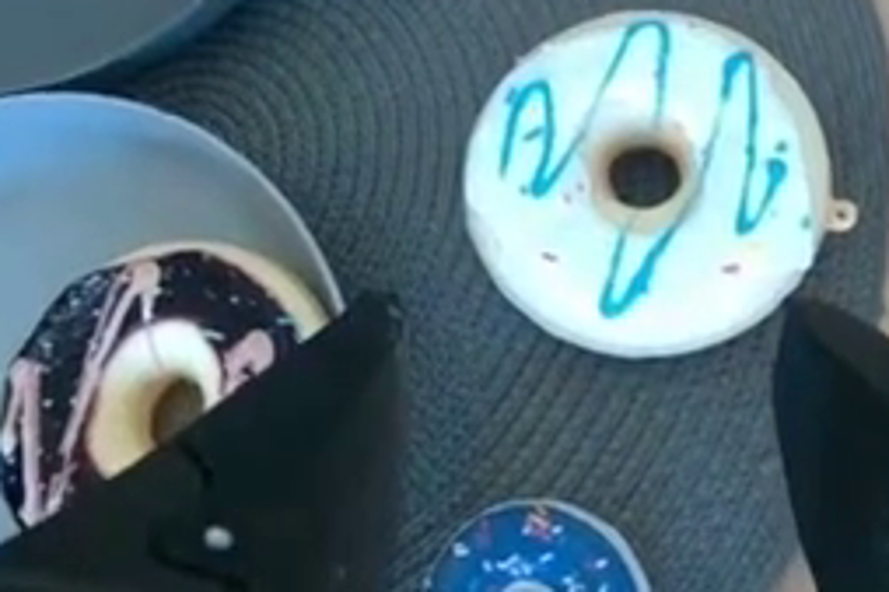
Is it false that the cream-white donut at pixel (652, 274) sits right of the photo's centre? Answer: No
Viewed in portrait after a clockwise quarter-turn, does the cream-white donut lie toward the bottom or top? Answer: Bottom
